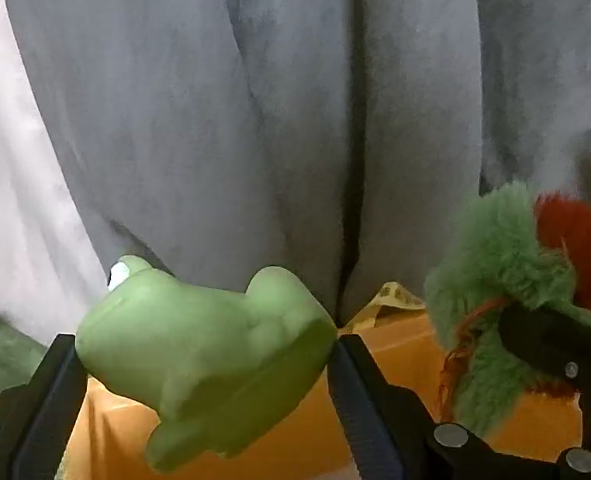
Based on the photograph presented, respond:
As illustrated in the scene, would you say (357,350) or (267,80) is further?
(267,80)

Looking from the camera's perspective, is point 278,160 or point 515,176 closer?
point 278,160

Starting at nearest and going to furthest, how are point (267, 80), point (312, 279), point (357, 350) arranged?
point (357, 350) < point (267, 80) < point (312, 279)

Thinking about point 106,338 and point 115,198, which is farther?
point 115,198

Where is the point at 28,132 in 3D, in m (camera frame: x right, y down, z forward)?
(-0.204, -0.084, 0.320)

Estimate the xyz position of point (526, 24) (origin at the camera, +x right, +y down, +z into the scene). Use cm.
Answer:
(20.2, -17.4, 33.9)

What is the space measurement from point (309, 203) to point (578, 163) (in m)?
0.251

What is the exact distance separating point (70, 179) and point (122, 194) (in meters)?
0.065

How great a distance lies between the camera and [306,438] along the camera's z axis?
13.44 inches

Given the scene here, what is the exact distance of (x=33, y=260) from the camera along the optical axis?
0.315m

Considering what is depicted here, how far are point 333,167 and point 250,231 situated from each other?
77 millimetres

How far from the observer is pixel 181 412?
0.311ft

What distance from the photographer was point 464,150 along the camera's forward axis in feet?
1.120

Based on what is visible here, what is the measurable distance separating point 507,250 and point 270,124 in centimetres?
20.1

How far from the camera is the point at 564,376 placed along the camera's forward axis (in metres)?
0.115

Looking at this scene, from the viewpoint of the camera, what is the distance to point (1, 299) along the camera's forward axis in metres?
0.294

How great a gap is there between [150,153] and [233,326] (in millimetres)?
207

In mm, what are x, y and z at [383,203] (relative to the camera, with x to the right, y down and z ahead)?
(66, -26, 349)

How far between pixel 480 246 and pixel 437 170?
8.10 inches

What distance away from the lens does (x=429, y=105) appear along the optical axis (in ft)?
1.040

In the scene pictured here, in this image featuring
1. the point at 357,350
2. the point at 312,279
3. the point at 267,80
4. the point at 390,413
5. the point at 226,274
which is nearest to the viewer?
the point at 390,413

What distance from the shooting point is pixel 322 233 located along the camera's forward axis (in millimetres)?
359

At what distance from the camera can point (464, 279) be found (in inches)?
5.92
